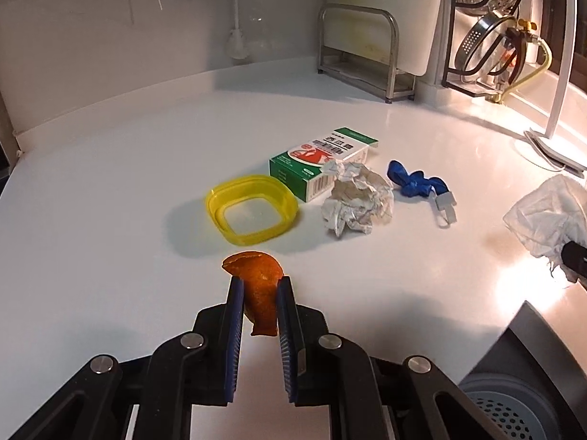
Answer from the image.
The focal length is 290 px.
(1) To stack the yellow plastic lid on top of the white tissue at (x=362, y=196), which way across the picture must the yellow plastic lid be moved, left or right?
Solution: Right.
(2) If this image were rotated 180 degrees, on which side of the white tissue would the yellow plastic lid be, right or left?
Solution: Right.
